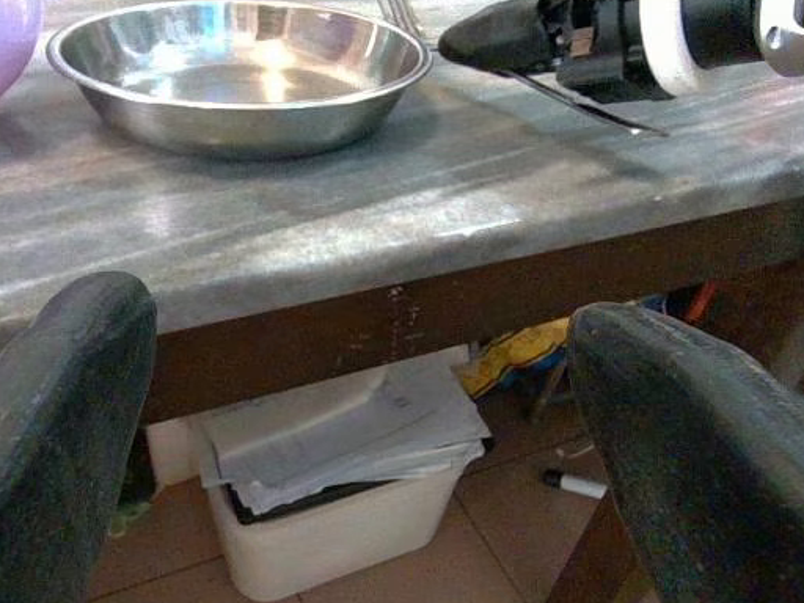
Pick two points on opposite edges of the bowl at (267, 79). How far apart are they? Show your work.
Physical span ≈ 12.8 cm
Opposite edges: (71, 79), (418, 79)
Apparent span = 418 - 71 = 347 px
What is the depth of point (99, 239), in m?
0.196
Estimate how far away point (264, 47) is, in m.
0.312
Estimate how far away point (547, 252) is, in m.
0.224
